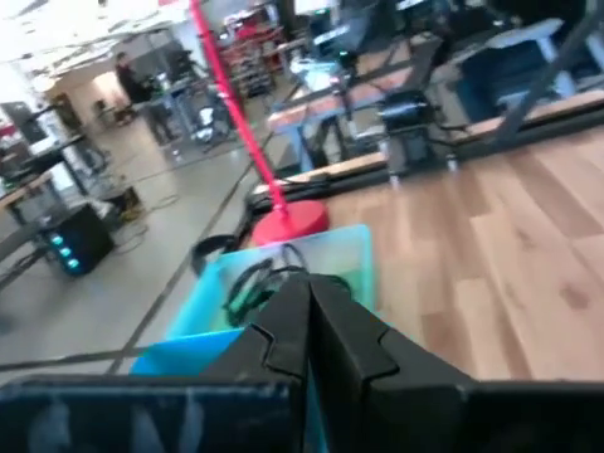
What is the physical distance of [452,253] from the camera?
571mm

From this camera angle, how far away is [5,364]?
259.1cm

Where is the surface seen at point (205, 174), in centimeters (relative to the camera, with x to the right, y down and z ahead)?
(-119.4, -64.5, 497.8)

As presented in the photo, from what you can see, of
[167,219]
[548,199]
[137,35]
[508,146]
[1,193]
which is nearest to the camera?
[548,199]

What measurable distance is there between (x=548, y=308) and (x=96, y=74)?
5.717 meters

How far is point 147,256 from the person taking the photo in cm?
341.2

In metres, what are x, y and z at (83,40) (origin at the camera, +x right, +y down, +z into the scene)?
(-2.698, -2.297, 4.836)

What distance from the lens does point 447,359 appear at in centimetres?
42.2

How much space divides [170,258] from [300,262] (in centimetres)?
280.1

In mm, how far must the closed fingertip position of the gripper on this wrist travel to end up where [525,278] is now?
452

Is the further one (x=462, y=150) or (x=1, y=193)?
(x=1, y=193)

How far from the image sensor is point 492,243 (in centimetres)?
56.0

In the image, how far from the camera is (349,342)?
2.76 inches

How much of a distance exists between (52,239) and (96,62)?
2.734 meters

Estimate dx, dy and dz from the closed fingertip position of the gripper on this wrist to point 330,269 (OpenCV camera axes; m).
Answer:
(0.040, 0.045, 0.509)

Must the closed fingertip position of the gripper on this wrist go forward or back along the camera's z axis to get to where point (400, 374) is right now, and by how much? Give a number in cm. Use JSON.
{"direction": "back", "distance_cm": 5.0}

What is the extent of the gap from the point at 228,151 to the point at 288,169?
3314mm

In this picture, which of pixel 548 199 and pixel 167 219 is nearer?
pixel 548 199

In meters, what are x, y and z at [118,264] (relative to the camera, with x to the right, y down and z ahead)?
(-1.609, 0.337, 3.463)

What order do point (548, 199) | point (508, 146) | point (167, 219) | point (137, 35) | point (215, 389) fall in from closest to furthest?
point (215, 389)
point (548, 199)
point (508, 146)
point (167, 219)
point (137, 35)

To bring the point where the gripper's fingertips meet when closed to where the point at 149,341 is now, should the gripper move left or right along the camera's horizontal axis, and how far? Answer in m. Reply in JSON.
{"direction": "left", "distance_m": 0.876}

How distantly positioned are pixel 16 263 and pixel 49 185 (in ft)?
2.643

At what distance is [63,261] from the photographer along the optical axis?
3.442m

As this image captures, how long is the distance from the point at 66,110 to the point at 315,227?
5.057 m

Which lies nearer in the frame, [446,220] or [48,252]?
[446,220]

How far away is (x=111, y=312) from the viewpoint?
2734 mm

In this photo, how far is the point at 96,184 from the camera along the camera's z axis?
471.3cm
